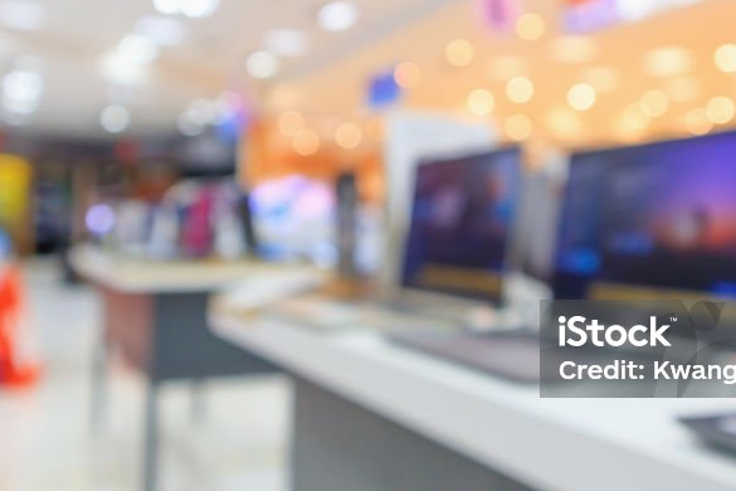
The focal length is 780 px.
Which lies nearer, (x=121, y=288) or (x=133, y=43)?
(x=121, y=288)

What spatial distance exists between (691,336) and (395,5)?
705 cm

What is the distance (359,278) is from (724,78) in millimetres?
8767

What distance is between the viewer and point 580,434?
1.97 feet

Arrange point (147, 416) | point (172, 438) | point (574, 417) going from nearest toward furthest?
point (574, 417) → point (147, 416) → point (172, 438)

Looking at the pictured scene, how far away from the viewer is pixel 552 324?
653 millimetres

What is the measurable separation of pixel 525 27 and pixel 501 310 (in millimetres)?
6293

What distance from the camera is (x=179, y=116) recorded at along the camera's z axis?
1569cm

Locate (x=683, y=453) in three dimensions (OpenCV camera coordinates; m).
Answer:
(0.22, 0.14, 0.53)

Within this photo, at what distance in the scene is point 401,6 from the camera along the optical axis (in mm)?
7233

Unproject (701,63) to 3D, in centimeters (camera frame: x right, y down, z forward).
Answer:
(370, -202, 835)

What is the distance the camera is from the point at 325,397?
151 cm

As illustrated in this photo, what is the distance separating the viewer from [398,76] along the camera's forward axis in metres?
9.80

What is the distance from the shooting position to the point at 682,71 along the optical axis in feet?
29.1

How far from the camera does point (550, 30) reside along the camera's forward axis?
286 inches

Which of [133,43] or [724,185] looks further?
[133,43]

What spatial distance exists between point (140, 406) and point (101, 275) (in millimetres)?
1645

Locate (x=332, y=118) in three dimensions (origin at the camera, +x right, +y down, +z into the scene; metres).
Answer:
(-0.62, -2.29, 14.03)

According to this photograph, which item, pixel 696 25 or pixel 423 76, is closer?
pixel 696 25

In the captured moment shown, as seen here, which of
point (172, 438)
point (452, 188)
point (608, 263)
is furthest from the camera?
point (172, 438)

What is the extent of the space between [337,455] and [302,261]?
196 cm

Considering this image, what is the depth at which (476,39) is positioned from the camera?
786 centimetres

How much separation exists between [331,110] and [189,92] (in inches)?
91.6
